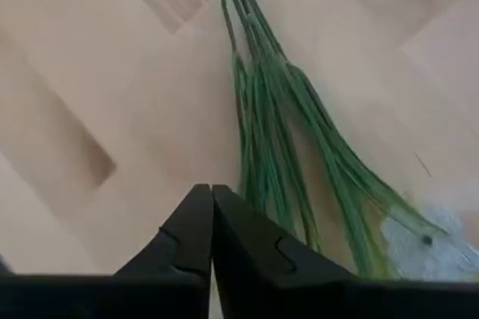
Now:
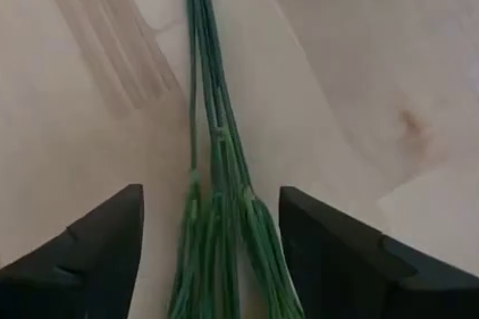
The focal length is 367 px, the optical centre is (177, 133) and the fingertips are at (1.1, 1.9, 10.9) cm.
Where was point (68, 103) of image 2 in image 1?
[137, 31]
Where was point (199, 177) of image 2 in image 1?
[240, 55]
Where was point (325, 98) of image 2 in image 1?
out of view
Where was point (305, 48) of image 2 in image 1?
out of view
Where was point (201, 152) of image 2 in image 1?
[238, 36]
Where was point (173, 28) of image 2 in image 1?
out of view
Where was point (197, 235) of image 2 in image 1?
[249, 99]
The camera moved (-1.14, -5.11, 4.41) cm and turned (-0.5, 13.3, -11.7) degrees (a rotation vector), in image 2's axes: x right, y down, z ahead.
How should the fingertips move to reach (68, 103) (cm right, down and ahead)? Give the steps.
In image 1: (137, 31)
Lens distortion: small
Corrected for the turn = (137, 31) rotated by (0.5, -13.3, 11.7) degrees = (71, 7)
Disparity in y = 7 − 103 = -96 px
Pixels from centre = 7 − 133 = -126 px
Depth = (focal length × move down − pixels from centre × move ahead) ÷ disparity = (367 × (-5.11) − (-126) × 4.41) ÷ (-96) = (-1875.37 − (-555.66)) ÷ (-96) = -1319.71 ÷ (-96) = 13.7 cm
Right of the camera = (x − centre x) × depth ÷ focal length = (68 − 177) × 13.7 ÷ 367 = -4.1 cm
Down from the camera = (y − centre y) × depth ÷ focal length = (103 − 133) × 13.7 ÷ 367 = -1.1 cm
From the fingertips = (right, down, depth) − fingertips = (-4.1, -1.1, 13.7) − (1.1, 1.9, 10.9) = (-5.2, -3.0, 2.8) cm
Would the fingertips close on that exact spot? no
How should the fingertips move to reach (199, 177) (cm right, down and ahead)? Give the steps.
In image 1: (240, 55)
Lens distortion: small
Corrected for the turn = (240, 55) rotated by (0.5, -13.3, 11.7) degrees = (169, 59)
Disparity in y = 59 − 177 = -118 px
Pixels from centre = 59 − 133 = -74 px
Depth = (focal length × move down − pixels from centre × move ahead) ÷ disparity = (367 × (-5.11) − (-74) × 4.41) ÷ (-118) = (-1875.37 − (-326.34)) ÷ (-118) = -1549.03 ÷ (-118) = 13.1 cm
Right of the camera = (x − centre x) × depth ÷ focal length = (199 − 177) × 13.1 ÷ 367 = 0.8 cm
Down from the camera = (y − centre y) × depth ÷ focal length = (177 − 133) × 13.1 ÷ 367 = 1.6 cm
From the fingertips = (right, down, depth) − fingertips = (0.8, 1.6, 13.1) − (1.1, 1.9, 10.9) = (-0.3, -0.3, 2.2) cm
Would the fingertips close on that exact spot? no
